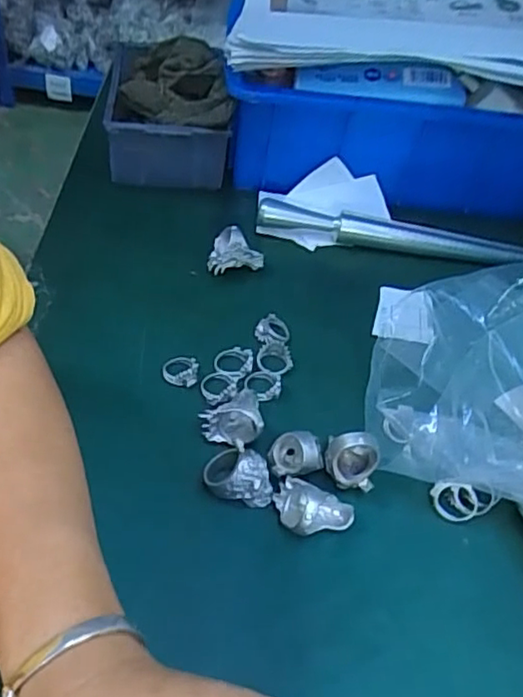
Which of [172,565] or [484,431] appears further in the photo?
[484,431]

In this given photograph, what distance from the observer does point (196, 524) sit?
30.0 cm

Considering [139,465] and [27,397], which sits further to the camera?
[139,465]

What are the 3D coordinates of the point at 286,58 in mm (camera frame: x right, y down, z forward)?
(15, -193, 436)

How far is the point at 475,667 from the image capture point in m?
0.275

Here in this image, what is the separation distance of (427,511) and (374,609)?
6.6 cm

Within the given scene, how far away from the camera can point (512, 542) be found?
322 mm

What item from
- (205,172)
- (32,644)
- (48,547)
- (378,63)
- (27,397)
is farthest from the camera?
(205,172)

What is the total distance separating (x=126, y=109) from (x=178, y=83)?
0.051 m

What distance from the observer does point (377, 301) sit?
0.439 metres

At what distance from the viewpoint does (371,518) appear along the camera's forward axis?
1.057ft

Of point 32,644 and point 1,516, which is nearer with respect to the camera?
point 32,644

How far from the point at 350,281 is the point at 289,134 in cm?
11.9

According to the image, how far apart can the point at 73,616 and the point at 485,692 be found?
19.0 cm

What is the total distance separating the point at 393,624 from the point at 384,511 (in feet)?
0.200

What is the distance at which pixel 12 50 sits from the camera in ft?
7.711

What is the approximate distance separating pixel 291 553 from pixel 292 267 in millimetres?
235

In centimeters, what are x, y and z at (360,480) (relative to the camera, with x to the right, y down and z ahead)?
(5.2, 7.0, 32.1)

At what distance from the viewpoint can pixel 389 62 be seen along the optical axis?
1.465ft

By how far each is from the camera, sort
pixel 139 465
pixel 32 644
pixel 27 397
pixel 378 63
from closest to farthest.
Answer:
pixel 32 644, pixel 27 397, pixel 139 465, pixel 378 63

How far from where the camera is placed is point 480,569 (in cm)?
31.1

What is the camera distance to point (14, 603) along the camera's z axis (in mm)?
193

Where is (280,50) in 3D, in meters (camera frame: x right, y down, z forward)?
(0.011, -0.195, 0.429)
